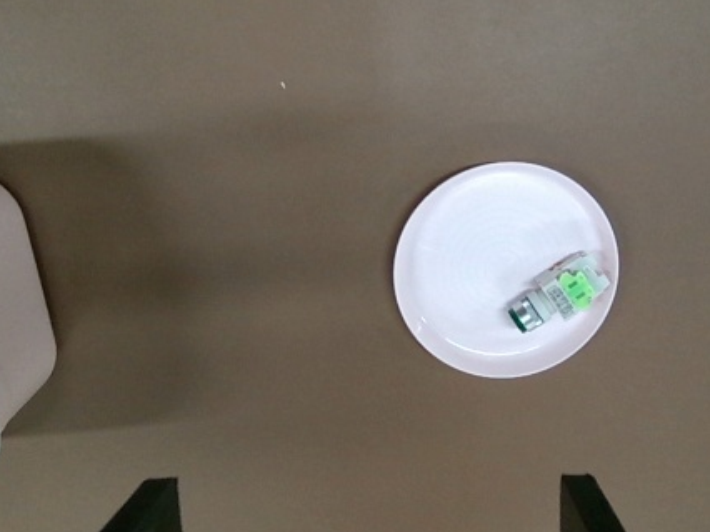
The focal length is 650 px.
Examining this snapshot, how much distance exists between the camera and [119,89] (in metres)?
0.524

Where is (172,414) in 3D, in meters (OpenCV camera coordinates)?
(-0.163, 0.133, 0.599)

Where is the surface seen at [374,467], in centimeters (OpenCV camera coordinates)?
(1.9, 18.5, 59.7)

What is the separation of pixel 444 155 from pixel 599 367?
232 mm

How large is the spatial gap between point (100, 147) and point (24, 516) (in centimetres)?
36.4

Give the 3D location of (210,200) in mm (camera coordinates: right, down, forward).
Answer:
(-117, -54, 543)

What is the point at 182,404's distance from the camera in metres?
0.595

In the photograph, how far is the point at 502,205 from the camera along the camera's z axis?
51.9 centimetres

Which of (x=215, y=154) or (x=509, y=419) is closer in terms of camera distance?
(x=215, y=154)

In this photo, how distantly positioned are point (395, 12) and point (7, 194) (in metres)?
0.340

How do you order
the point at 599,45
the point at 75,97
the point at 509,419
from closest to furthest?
the point at 599,45
the point at 75,97
the point at 509,419

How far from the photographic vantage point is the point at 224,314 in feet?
1.867

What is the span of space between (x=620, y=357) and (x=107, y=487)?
485 millimetres

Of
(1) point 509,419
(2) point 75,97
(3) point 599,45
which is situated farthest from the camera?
(1) point 509,419

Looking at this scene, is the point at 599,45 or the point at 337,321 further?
the point at 337,321

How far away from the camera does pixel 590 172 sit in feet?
1.670

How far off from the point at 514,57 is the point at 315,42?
0.155 meters

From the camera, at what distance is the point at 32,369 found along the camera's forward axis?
0.537 metres

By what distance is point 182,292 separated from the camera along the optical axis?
56.7cm

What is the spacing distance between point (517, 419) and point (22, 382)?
0.408 m

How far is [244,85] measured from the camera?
0.515 m

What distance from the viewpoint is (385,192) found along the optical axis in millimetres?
528

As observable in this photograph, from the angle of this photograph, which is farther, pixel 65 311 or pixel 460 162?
pixel 65 311
